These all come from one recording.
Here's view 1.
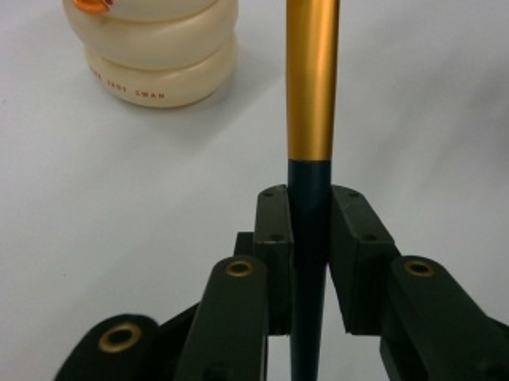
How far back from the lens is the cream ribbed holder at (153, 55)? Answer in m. around 0.198 metres
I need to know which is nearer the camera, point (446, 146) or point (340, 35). point (446, 146)
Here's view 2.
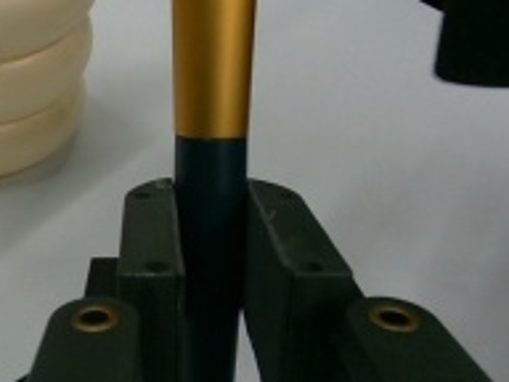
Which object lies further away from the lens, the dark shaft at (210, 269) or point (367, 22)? point (367, 22)
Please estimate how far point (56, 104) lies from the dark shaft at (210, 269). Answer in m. around 0.175 metres
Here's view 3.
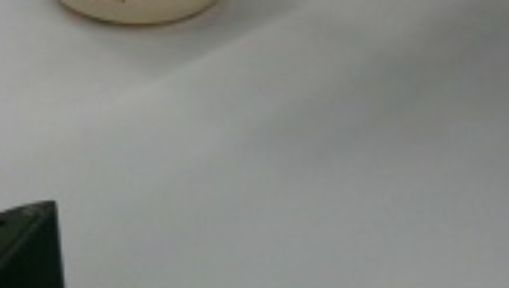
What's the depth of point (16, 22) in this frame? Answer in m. around 0.315 metres
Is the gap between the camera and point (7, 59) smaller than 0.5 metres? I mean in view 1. yes
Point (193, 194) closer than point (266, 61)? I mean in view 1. yes
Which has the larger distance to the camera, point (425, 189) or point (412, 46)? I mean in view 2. point (412, 46)
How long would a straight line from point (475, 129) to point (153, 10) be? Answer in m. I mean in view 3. around 0.160 metres
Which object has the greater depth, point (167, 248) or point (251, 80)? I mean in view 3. point (251, 80)
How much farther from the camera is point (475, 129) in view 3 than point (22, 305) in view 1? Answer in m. 0.110 metres
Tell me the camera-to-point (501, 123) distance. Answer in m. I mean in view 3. around 0.293 metres
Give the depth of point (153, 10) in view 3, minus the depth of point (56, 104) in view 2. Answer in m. 0.066 metres
